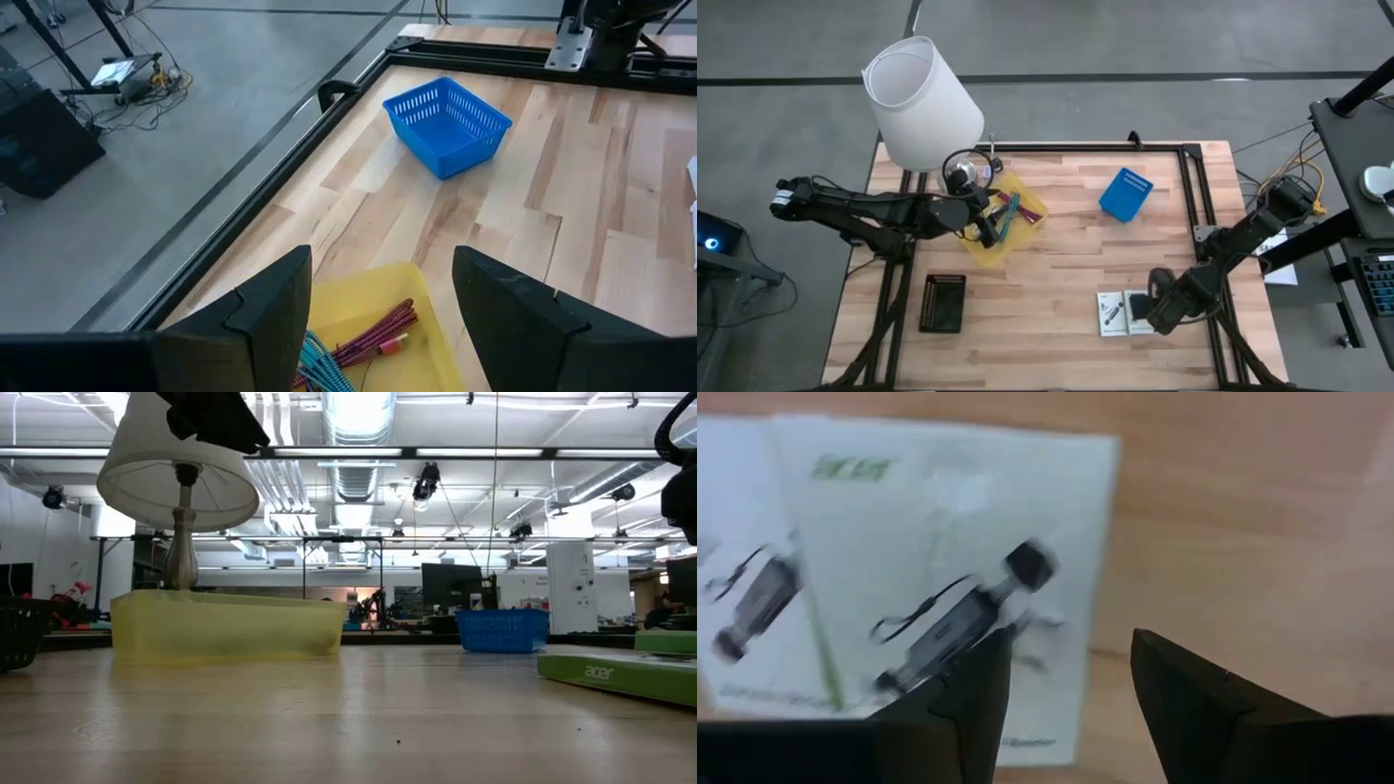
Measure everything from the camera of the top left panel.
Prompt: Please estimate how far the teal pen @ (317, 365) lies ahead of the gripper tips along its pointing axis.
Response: About 151 mm.

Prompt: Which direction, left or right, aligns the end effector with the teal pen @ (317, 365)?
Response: Left.

